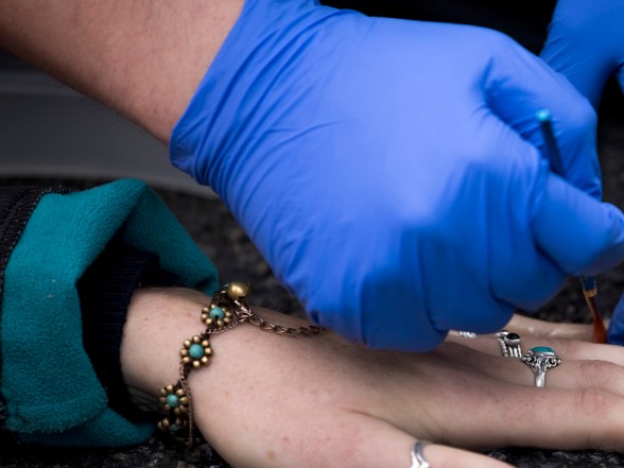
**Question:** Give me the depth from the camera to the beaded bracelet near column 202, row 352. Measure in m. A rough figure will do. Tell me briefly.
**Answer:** 0.43 m from the camera.

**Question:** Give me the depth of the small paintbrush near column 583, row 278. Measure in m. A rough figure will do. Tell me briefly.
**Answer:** 0.45 m from the camera.

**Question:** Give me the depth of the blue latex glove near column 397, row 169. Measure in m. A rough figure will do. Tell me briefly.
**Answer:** 0.38 m from the camera.

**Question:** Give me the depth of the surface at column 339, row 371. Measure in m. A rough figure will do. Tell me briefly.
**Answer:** 0.42 m from the camera.

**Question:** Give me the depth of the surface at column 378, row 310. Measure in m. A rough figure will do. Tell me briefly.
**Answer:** 0.39 m from the camera.

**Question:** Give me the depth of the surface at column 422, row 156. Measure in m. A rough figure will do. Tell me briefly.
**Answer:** 0.38 m from the camera.

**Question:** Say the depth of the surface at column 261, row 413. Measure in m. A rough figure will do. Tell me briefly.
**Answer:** Somewhere near 0.41 m.

